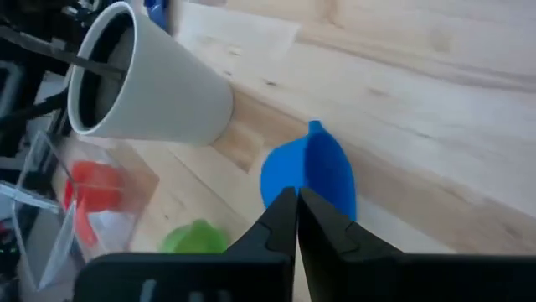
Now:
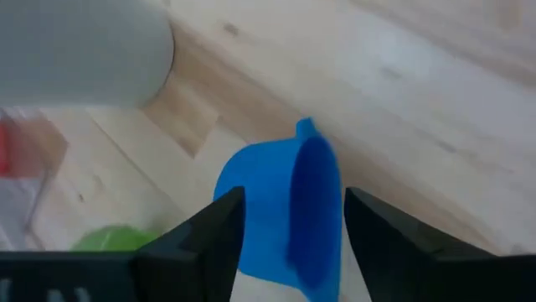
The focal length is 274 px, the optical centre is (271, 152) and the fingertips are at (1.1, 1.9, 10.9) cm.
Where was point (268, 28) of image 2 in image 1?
[295, 79]
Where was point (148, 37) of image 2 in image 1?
[217, 94]
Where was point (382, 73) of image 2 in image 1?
[369, 93]
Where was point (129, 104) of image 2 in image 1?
[203, 141]
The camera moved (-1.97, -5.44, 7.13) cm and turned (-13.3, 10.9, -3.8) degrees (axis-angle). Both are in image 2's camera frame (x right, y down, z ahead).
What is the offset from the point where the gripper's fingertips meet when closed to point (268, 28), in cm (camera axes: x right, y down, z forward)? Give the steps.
Same point in image 1: (295, 79)
Lens distortion: small
Without the rotation = (295, 79) rotated by (13.3, -10.9, 3.8) degrees = (250, 5)
Disparity in y = 5 - 28 = -23 px
Pixels from centre = 5 - 152 = -147 px
Depth = (focal length * move down - pixels from centre * move ahead) / disparity = (274 * (-5.44) - (-147) * 7.13) / (-23) = (-1490.56 - (-1048.11)) / (-23) = -442.45 / (-23) = 19.2 cm
Right of the camera = (x - centre x) * depth / focal length = (268 - 271) * 19.2 / 274 = -0.2 cm
Down from the camera = (y - centre y) * depth / focal length = (28 - 152) * 19.2 / 274 = -8.7 cm
From the fingertips = (right, down, depth) - fingertips = (-0.2, -8.7, 19.2) - (1.1, 1.9, 10.9) = (-1.3, -10.6, 8.3) cm
Between the fingers? no
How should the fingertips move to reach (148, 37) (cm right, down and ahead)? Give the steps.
Same point in image 1: (217, 94)
Lens distortion: small, but the shift is too small to rely on once the turn is undone
Depth: about 20.3 cm
Right of the camera = (x - centre x) * depth / focal length = (148 - 271) * 20.3 / 274 = -9.1 cm
Down from the camera = (y - centre y) * depth / focal length = (37 - 152) * 20.3 / 274 = -8.5 cm
From the fingertips = (right, down, depth) - fingertips = (-9.1, -8.5, 20.3) - (1.1, 1.9, 10.9) = (-10.2, -10.4, 9.4) cm
Between the fingers? no
